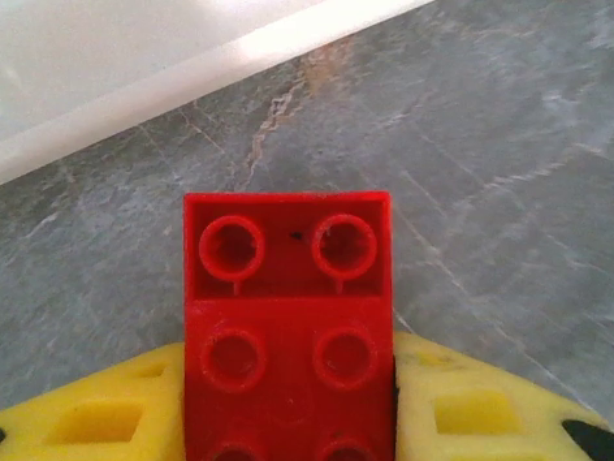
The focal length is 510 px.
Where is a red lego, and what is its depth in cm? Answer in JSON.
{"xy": [289, 405], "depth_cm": 7.4}
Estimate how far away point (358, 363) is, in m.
0.074
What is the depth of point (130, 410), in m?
0.071
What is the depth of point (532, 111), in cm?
11.4
